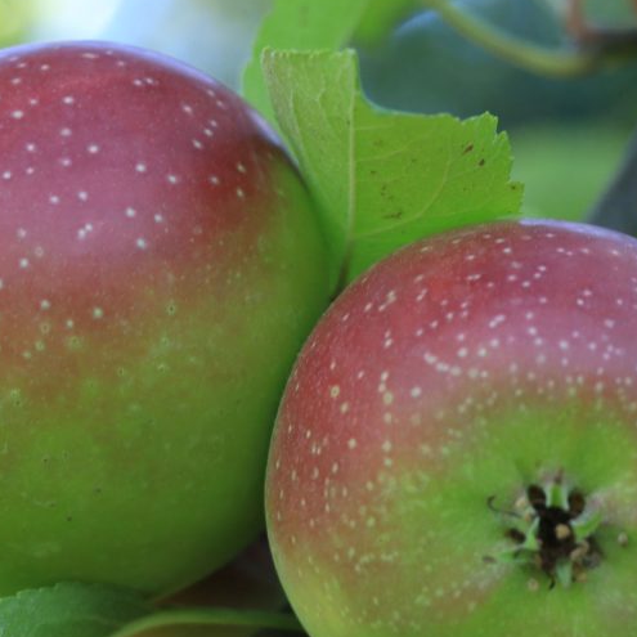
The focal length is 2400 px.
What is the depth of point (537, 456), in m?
0.265
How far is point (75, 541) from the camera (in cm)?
29.6
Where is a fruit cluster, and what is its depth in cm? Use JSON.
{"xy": [396, 462], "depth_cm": 26.8}
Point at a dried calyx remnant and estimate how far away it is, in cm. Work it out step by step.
Pixel: (556, 533)
Endpoints: (521, 493), (588, 570)
Size in pixels = √((588 - 521)² + (570 - 493)²) = 102 px
Physical size ≈ 1.1 cm
Distance from the camera = focal length · physical size / size in pixels = 2400 · 1.1 / 102 = 25.9 cm
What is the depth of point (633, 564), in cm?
26.2
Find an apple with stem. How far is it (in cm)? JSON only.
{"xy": [43, 321], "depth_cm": 28.9}
